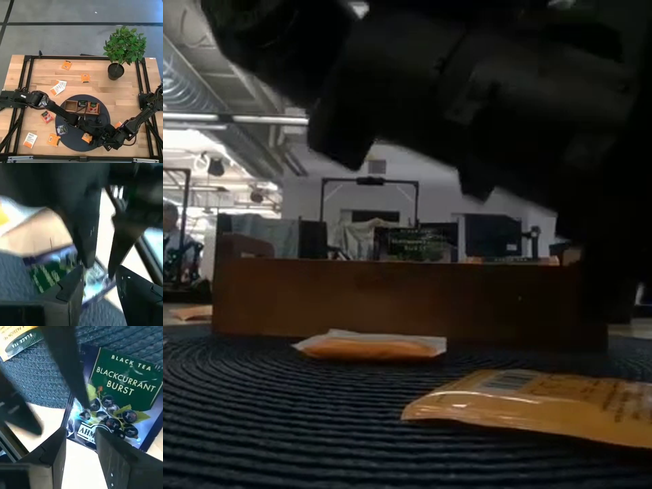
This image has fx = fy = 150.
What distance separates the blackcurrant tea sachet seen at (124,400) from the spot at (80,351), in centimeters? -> In the real scene, the blackcurrant tea sachet seen at (124,400) and the spot at (80,351) are separated by 4.4 centimetres, point to point.
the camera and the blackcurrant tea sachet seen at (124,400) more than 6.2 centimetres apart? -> Yes
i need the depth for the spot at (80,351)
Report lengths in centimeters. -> Relative to the camera, the spot at (80,351) sits at a depth of 10.0 centimetres.
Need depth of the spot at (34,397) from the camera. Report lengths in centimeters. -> The spot at (34,397) has a depth from the camera of 14.1 centimetres.
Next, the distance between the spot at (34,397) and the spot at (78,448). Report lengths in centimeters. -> The spot at (34,397) and the spot at (78,448) are 6.5 centimetres apart.
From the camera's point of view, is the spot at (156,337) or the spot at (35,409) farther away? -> In this photo, of the spot at (35,409) and the spot at (156,337), the more distant one is the spot at (35,409).
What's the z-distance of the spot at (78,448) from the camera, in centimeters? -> The distance between the lens and the spot at (78,448) is 13.8 centimetres.
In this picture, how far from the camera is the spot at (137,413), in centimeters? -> Seen from the camera, the spot at (137,413) lies at a depth of 9.5 centimetres.
